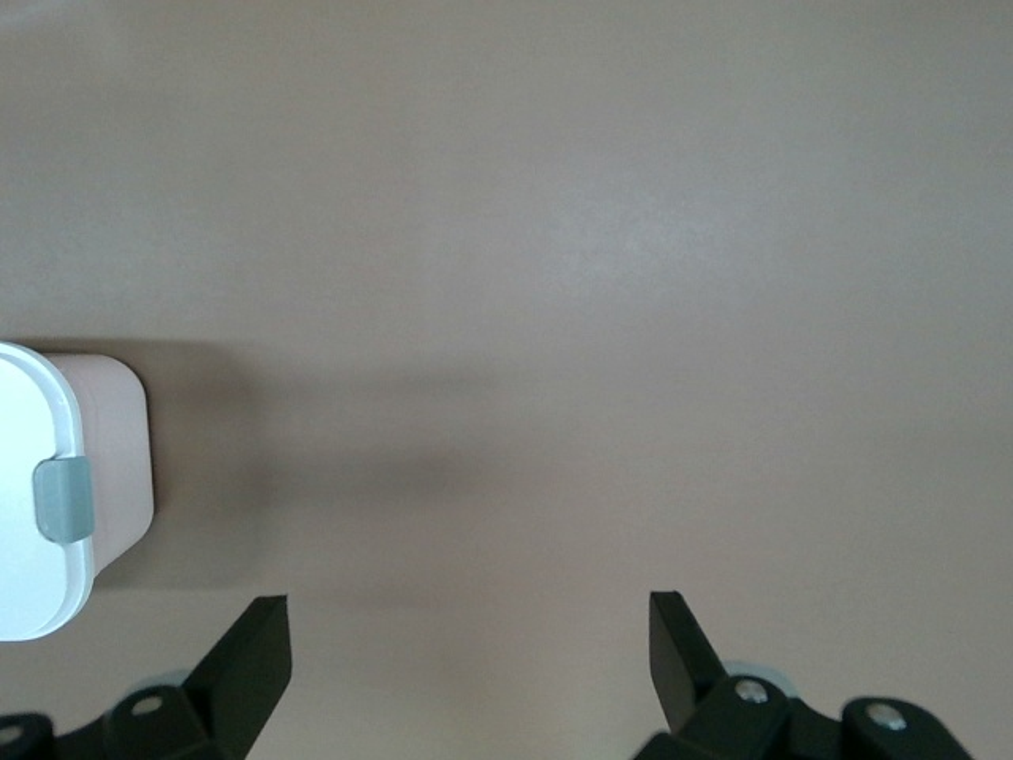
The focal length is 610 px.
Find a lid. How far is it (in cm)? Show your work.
Pixel: (48, 513)
Edges: (46, 360), (46, 634)
Size in the image = 634 - 360 = 274 px
Real size: about 22.0 cm
Depth = focal length * real size / size in the image = 610 * 22.0 / 274 = 49.0 cm
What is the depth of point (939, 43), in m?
0.533
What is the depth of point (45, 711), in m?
0.653
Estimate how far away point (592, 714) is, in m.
0.640
